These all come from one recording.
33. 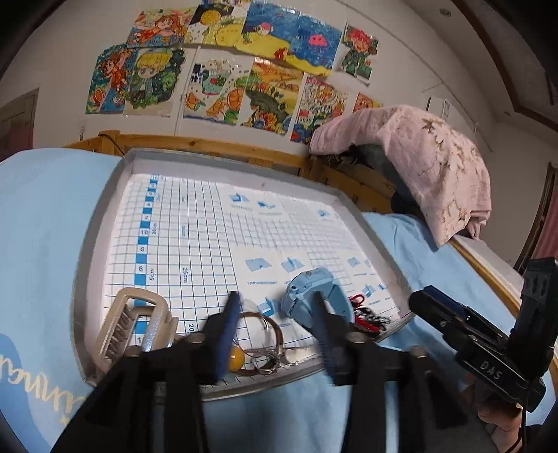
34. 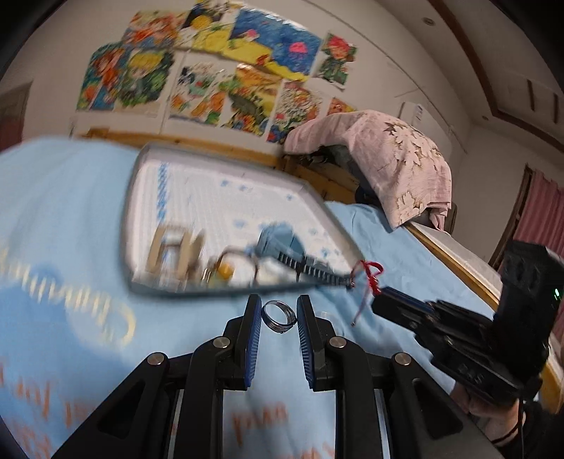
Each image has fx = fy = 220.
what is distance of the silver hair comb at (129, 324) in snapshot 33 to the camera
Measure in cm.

11.1

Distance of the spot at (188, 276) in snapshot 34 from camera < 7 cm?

no

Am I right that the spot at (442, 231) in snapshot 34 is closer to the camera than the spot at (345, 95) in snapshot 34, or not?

yes

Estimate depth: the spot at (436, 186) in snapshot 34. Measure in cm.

59.6

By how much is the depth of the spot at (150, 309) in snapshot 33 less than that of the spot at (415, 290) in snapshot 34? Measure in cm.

18.3

